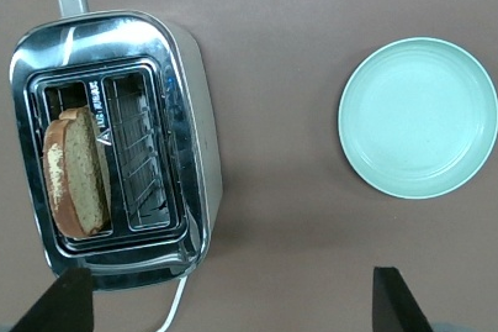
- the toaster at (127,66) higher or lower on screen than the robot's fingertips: higher
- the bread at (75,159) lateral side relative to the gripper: left
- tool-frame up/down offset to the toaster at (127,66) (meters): 0.067 up
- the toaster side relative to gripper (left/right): left
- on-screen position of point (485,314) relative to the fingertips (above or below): below
